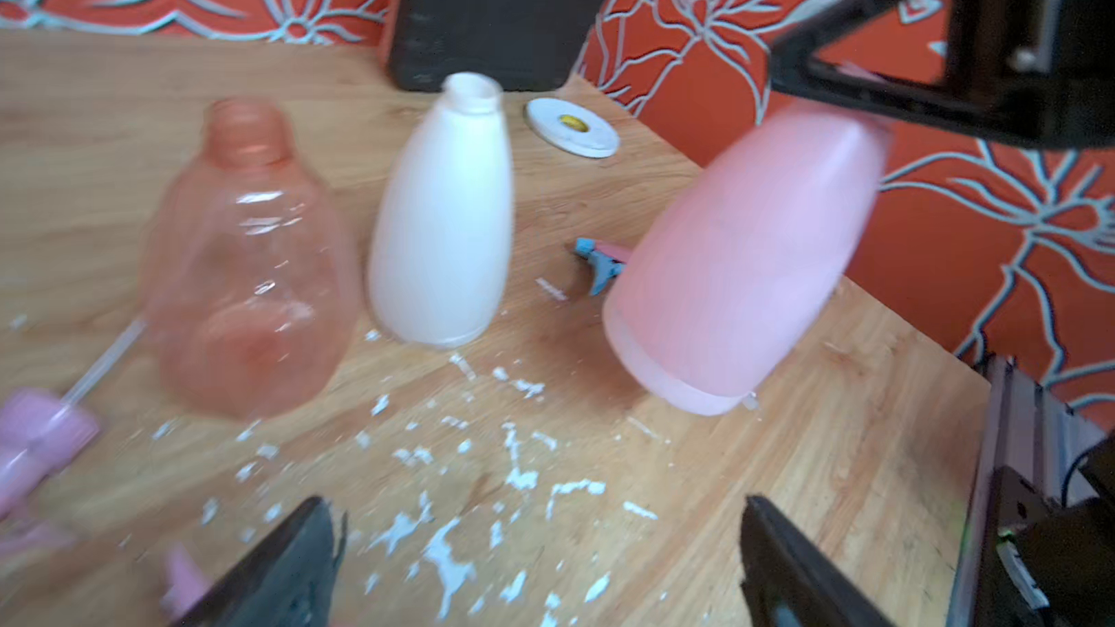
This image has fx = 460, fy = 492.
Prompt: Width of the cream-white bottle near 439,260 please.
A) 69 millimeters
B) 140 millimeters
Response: A

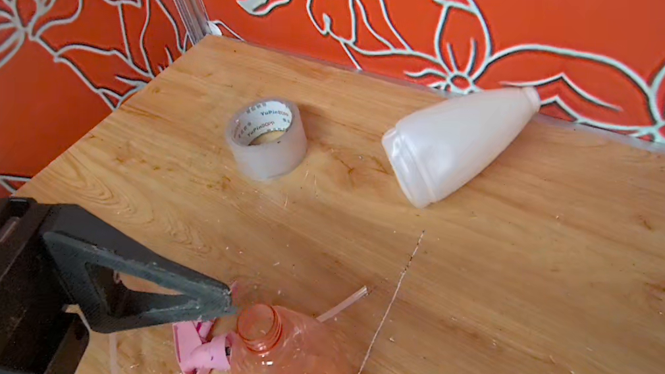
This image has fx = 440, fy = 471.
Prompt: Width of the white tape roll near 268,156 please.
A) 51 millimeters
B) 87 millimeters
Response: B

